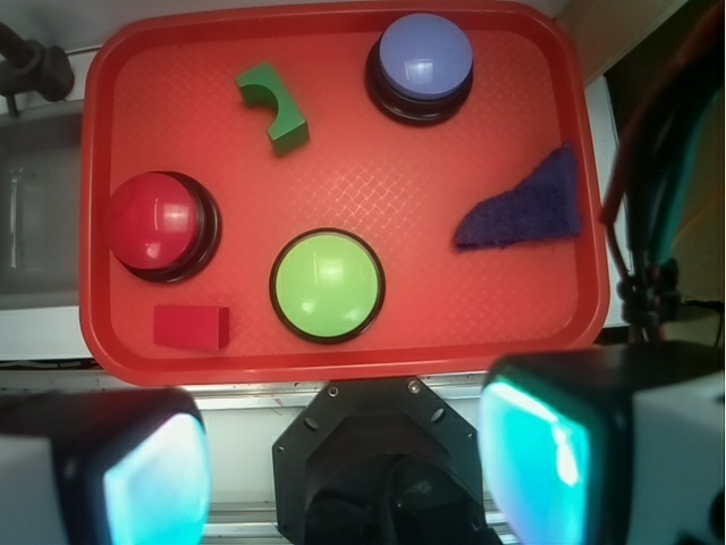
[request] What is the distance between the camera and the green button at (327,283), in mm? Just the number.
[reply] 263
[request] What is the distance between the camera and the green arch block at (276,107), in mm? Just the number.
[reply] 295
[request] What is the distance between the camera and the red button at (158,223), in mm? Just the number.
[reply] 264
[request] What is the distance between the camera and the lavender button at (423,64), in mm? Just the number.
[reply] 272
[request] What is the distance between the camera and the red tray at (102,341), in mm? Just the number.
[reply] 286
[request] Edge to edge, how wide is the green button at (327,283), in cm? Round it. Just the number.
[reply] 8
